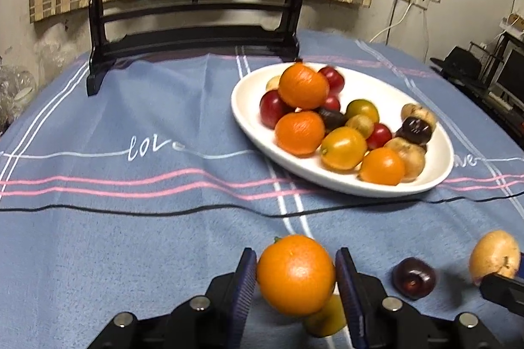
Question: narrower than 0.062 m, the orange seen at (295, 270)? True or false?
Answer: true

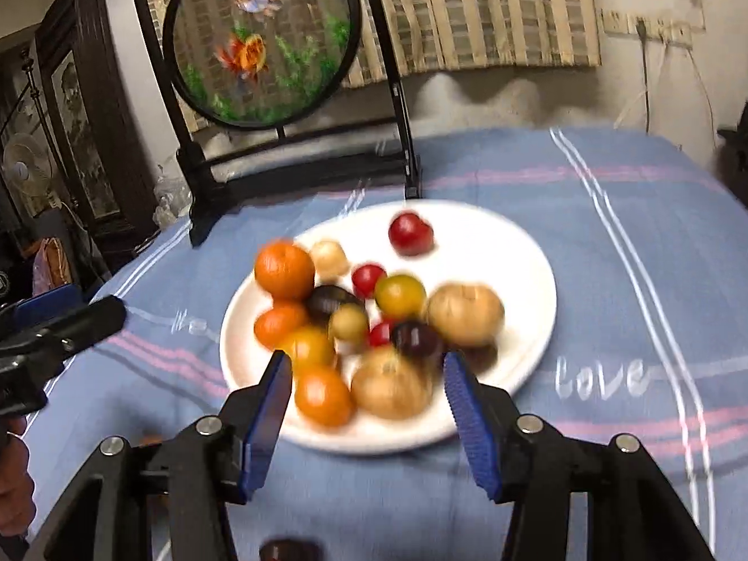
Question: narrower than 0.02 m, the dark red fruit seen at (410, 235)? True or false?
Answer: false

